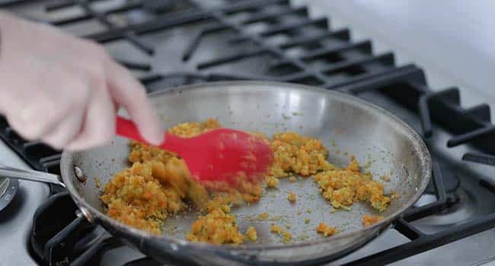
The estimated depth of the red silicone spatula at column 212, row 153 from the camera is 34 inches.
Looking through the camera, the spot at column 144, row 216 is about 33 inches away.
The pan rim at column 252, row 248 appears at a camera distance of 29 inches.
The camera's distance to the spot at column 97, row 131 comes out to 29 inches.
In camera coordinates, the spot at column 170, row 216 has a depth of 34 inches.
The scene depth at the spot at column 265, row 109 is 38 inches.
